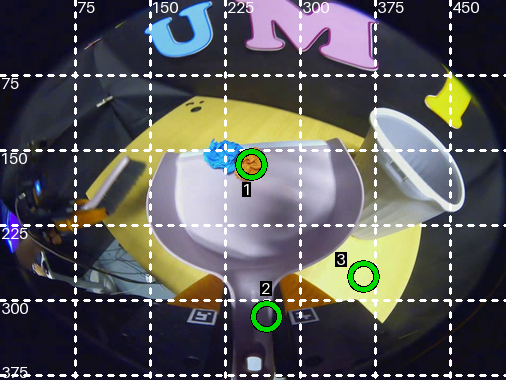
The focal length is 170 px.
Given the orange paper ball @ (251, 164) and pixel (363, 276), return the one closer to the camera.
orange paper ball @ (251, 164)
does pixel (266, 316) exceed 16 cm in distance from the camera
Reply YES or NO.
NO
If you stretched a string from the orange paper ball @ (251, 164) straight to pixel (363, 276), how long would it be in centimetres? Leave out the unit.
30.4
